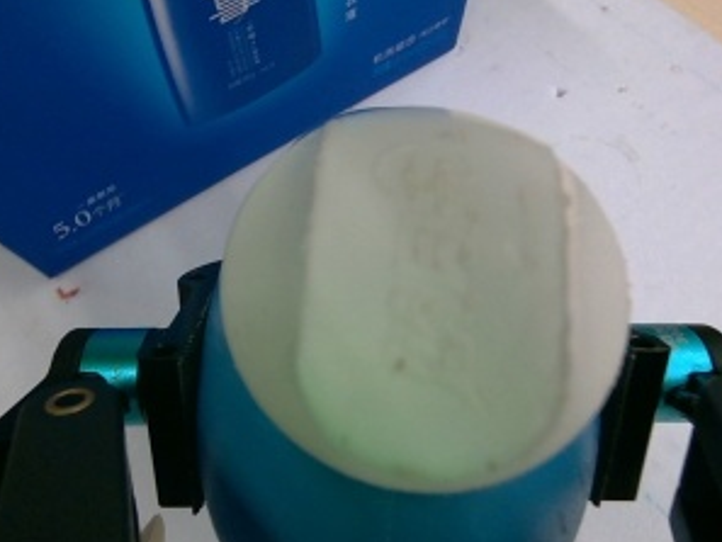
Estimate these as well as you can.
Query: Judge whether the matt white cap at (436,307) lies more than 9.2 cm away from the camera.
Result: no
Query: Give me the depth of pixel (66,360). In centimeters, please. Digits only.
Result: 7.9
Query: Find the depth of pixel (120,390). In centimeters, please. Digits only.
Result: 7.8
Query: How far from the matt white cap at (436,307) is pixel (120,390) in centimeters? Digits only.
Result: 4.9
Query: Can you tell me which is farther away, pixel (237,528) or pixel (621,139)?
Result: pixel (621,139)
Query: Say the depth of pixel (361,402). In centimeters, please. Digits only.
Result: 6.1
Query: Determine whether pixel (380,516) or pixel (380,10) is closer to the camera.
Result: pixel (380,516)
